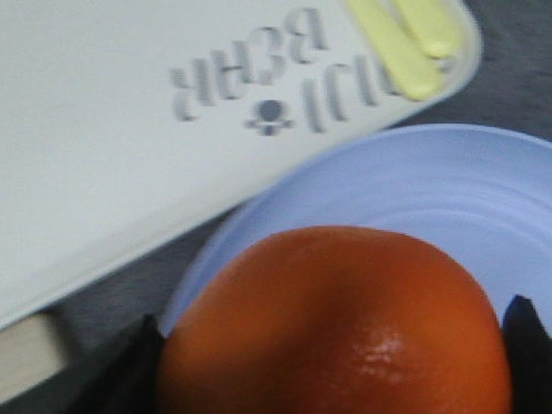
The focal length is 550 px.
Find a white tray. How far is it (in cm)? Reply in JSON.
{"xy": [124, 142], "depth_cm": 25.8}
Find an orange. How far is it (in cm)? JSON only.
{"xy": [335, 391], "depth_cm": 8.2}
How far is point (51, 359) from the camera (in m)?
0.214
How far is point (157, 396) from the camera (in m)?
0.098
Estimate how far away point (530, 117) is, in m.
0.277
